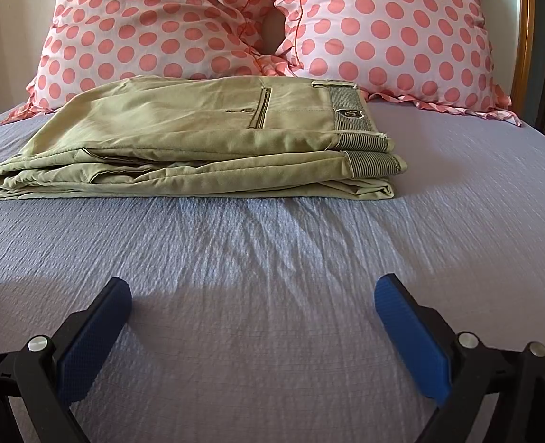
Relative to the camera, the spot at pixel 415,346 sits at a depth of 3.1 inches.
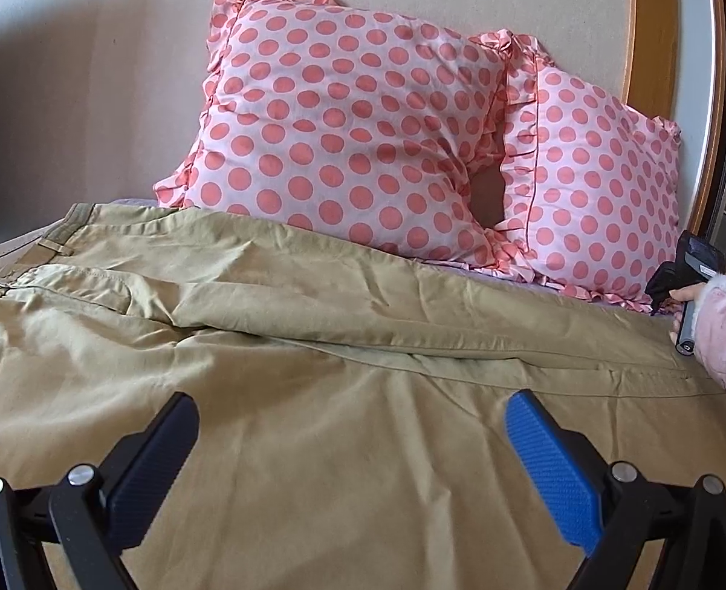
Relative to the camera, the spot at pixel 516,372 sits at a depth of 10.7 inches.
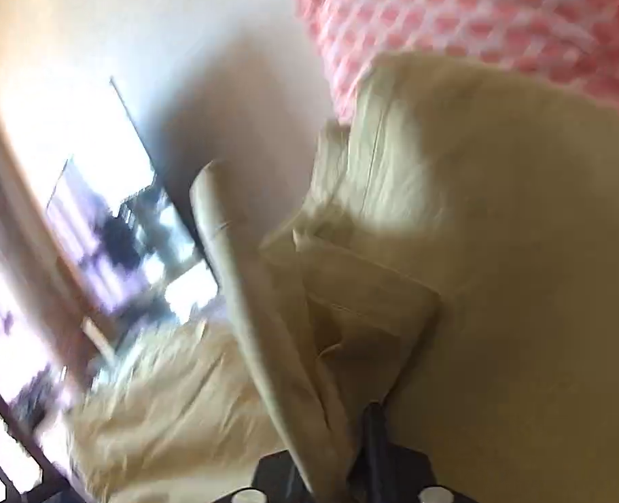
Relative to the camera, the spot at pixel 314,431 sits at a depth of 3.5 inches.
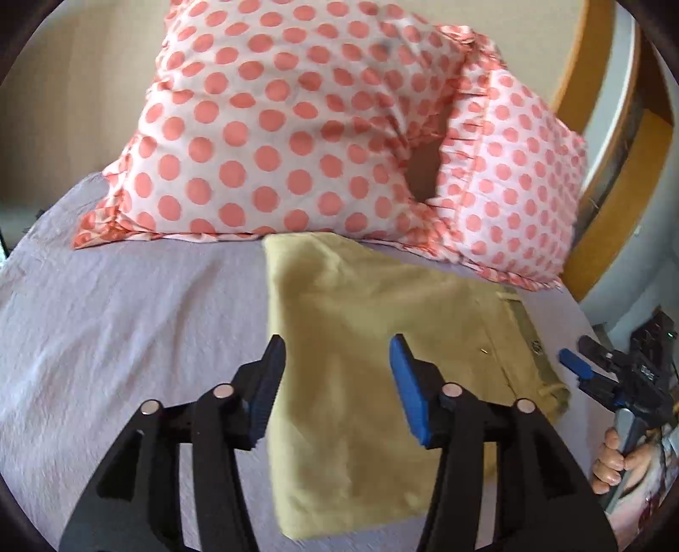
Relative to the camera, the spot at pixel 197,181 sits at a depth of 8.9 inches.
